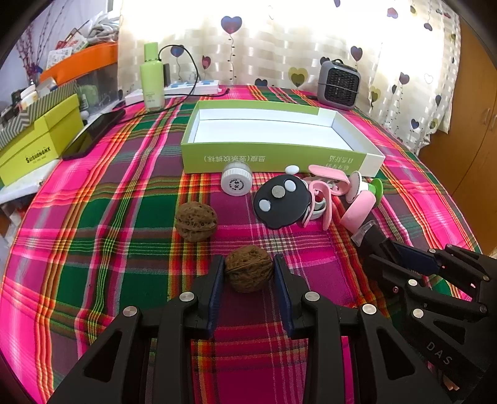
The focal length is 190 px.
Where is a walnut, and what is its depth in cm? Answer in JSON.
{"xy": [249, 265], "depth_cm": 10.4}
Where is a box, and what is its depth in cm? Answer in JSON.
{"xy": [266, 135], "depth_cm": 25.4}
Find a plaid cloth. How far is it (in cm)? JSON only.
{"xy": [97, 247], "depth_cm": 12.3}
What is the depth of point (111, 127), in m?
0.267
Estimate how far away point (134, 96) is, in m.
0.365
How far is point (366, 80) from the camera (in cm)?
47.1
